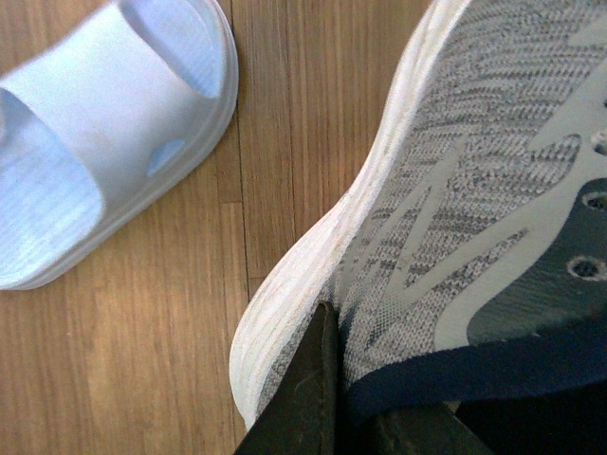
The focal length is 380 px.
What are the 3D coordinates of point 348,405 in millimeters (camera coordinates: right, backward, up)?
(8, -68, -31)

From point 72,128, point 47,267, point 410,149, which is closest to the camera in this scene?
point 410,149

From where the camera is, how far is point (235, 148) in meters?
0.233

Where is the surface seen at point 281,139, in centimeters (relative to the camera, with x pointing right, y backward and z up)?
(-1.3, -23.1, 5.7)

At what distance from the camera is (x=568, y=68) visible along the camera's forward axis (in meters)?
0.081

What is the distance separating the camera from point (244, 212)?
24.0cm

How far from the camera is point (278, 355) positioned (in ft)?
0.324

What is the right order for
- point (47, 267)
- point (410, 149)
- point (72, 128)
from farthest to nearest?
point (47, 267) → point (72, 128) → point (410, 149)

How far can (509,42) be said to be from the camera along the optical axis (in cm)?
9.4

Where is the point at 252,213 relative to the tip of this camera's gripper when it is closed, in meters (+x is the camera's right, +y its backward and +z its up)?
(-0.041, -0.139, 0.033)

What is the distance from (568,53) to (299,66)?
0.543 ft

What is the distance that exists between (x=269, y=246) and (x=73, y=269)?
0.415 ft

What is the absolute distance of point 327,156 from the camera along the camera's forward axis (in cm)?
23.3

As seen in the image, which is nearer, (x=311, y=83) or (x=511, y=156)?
(x=511, y=156)

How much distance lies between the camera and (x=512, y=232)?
67mm

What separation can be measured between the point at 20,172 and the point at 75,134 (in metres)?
0.061

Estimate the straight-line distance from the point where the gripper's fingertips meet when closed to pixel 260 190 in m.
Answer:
0.148

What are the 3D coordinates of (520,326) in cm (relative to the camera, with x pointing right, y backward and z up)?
(3.4, -5.9, -1.5)

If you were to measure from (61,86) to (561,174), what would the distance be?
0.190 meters

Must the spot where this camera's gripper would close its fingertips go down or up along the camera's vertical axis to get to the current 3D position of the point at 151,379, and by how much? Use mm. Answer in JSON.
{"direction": "down", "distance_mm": 77}

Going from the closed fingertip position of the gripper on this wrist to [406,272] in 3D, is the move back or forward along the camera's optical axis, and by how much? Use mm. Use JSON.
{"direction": "back", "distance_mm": 28}

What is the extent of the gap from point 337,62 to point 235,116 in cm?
6.9

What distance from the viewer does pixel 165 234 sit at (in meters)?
0.242

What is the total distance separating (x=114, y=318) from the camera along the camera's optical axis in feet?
0.808

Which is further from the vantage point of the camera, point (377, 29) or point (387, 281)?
point (377, 29)

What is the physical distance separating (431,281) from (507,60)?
0.061 m

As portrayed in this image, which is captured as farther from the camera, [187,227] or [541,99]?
[187,227]
